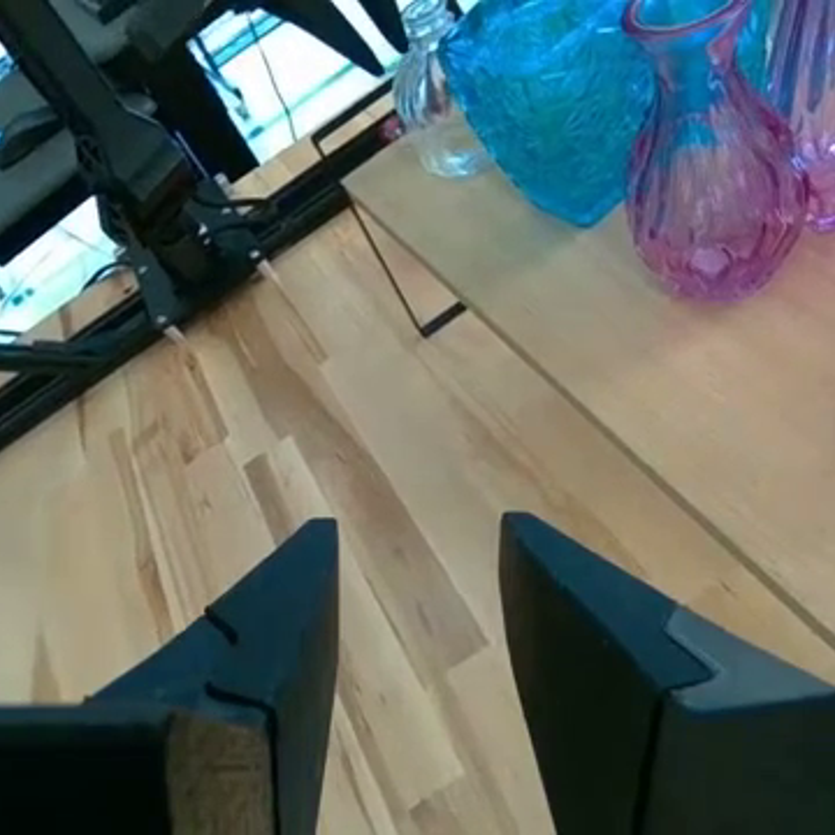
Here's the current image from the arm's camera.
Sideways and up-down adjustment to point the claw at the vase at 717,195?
right 11.3 cm / up 3.7 cm
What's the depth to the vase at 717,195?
25.2 cm
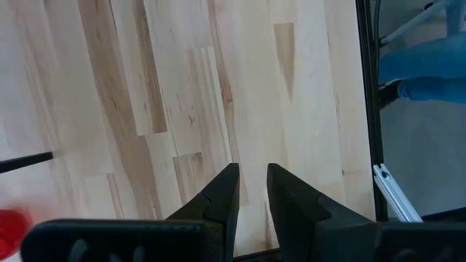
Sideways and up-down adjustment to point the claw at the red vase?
left 32.2 cm / down 17.5 cm
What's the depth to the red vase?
33.0 cm
